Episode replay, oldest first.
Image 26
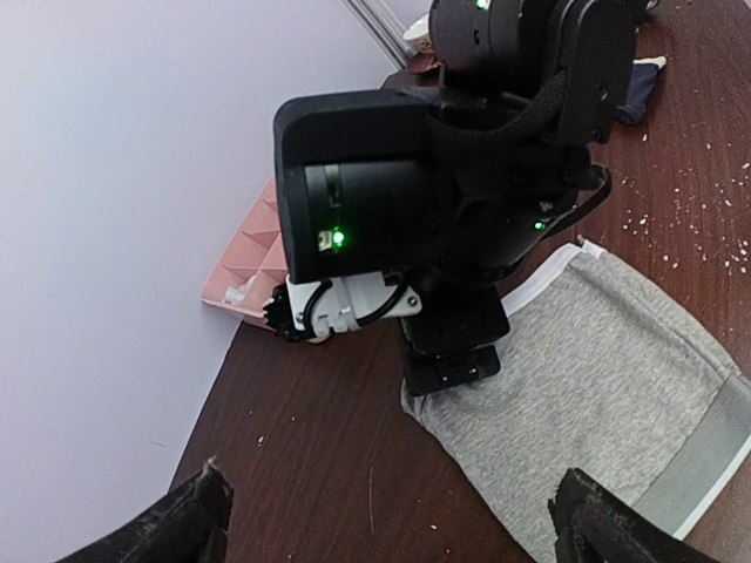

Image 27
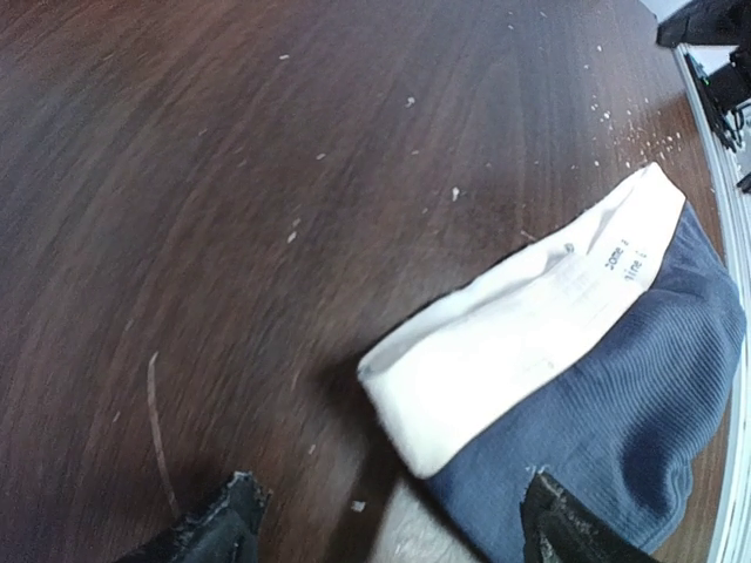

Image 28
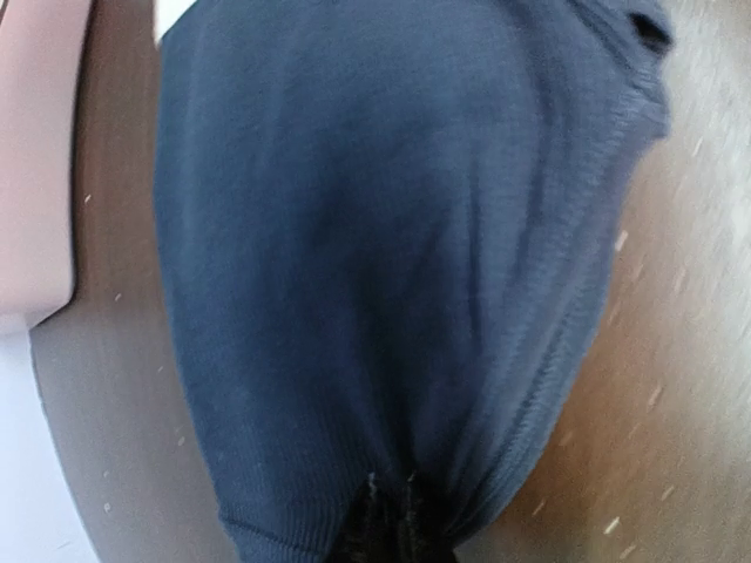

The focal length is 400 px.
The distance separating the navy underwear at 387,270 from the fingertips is 2.3 inches.
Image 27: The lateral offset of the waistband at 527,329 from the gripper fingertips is 1.9 inches right.
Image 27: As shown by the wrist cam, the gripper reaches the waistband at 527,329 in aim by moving up.
